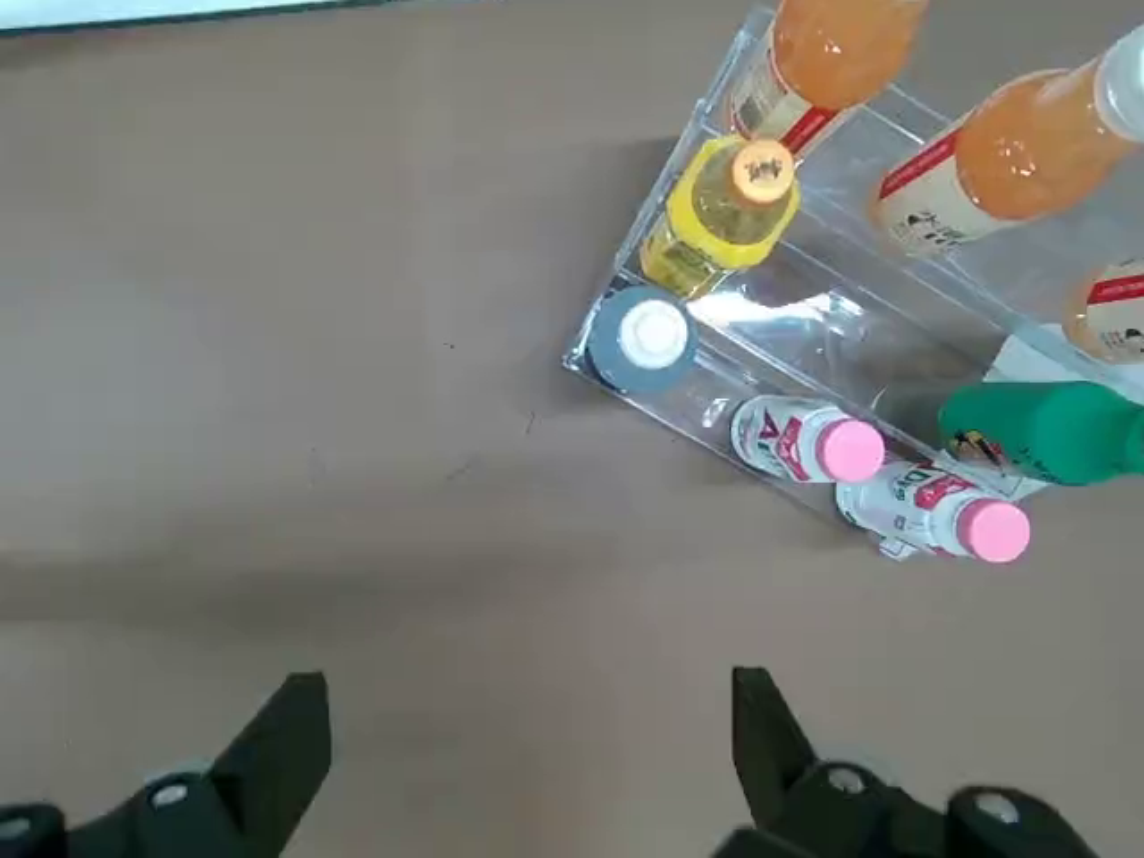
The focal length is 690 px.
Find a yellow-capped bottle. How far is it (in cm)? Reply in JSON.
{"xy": [733, 201], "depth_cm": 31.9}
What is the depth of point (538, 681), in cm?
63.8
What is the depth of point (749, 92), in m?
0.360
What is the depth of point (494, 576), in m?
0.631
